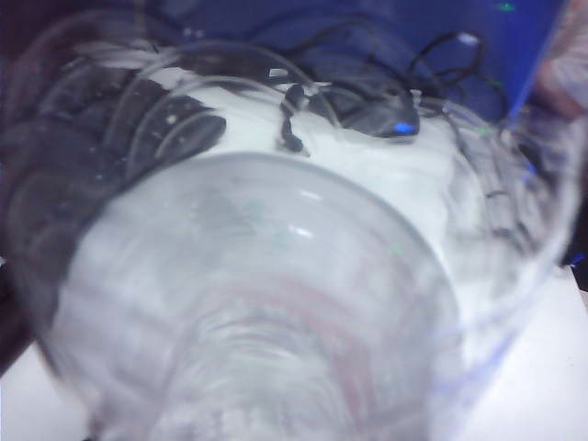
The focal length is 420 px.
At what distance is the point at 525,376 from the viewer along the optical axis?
26.4cm

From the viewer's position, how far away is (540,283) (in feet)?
1.095

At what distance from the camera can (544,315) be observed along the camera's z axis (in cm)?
30.9

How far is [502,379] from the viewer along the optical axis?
0.259m

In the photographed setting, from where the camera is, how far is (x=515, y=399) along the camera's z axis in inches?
9.84
